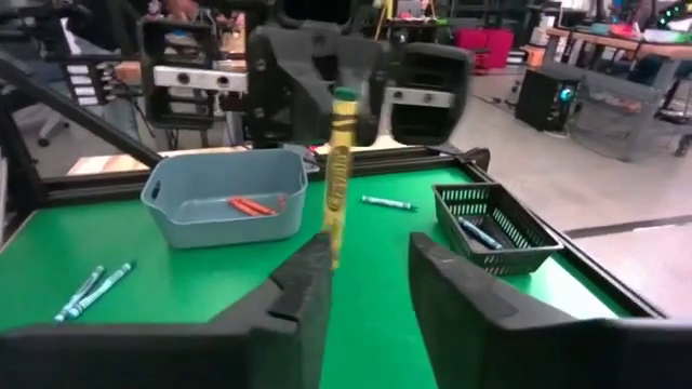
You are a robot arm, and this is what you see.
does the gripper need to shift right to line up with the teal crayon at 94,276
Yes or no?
no

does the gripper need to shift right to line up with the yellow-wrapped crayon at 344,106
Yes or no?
no

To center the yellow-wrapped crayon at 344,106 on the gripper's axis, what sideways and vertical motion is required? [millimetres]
left by 11 mm, then up by 40 mm

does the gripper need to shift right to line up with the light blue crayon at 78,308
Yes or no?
no

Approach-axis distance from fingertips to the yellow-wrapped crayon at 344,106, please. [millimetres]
34 mm

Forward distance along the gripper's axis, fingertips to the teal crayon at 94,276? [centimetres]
24.9 cm

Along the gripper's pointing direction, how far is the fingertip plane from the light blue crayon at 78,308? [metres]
0.202 m

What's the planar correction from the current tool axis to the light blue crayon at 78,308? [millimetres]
left by 289 mm, then down by 186 mm

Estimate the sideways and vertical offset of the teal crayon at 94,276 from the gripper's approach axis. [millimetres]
left by 302 mm, then down by 178 mm

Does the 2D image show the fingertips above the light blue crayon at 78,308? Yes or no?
yes

